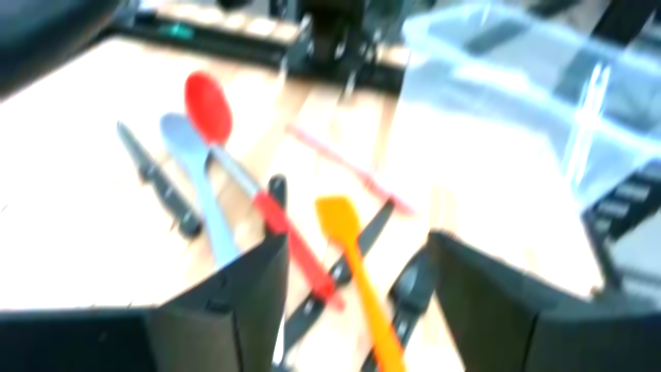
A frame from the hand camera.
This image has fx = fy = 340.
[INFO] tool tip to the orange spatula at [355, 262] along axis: 162 millimeters
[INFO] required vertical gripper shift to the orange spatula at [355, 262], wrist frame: 108 millimeters down
